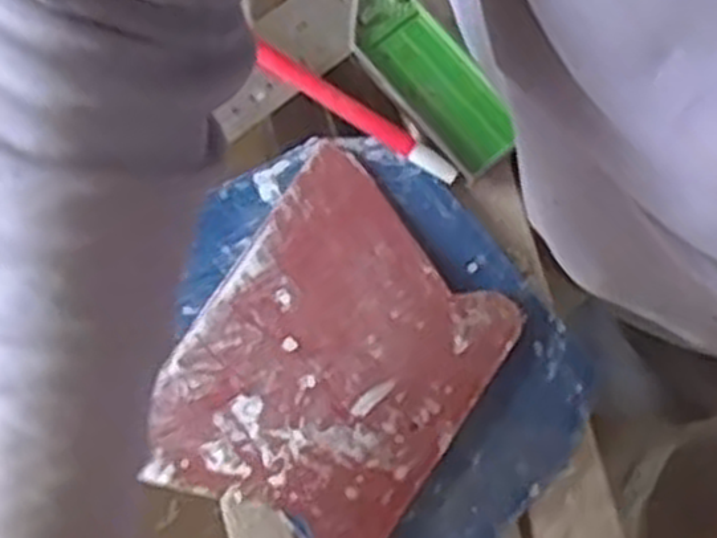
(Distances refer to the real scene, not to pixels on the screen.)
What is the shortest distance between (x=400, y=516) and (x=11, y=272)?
0.22 meters

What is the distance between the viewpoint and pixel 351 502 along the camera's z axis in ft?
1.47

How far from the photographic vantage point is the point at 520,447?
0.46 m

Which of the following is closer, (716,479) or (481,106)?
(481,106)

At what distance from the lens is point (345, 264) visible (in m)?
0.47

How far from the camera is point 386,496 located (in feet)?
1.48

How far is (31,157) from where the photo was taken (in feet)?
0.94

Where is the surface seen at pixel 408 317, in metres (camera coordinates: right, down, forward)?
(0.022, 0.021, 0.463)

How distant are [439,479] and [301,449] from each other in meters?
0.06

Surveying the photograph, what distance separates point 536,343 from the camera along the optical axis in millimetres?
469

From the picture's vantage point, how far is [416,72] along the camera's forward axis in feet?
1.59

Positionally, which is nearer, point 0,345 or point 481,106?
point 0,345

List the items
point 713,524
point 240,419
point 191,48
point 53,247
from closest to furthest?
point 53,247 → point 191,48 → point 240,419 → point 713,524

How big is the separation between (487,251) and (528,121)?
0.08 m

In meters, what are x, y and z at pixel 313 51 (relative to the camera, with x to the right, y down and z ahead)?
(-0.021, -0.103, 0.483)

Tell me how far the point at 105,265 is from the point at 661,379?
0.57 metres

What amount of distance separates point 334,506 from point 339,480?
1.1 cm

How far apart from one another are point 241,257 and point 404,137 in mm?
92

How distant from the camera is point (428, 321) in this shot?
462 millimetres

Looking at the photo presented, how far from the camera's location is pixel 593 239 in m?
0.43

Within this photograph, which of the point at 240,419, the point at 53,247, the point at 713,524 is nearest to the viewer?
the point at 53,247

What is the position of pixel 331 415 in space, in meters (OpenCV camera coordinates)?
(-0.012, 0.064, 0.455)

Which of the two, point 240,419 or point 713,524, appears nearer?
point 240,419
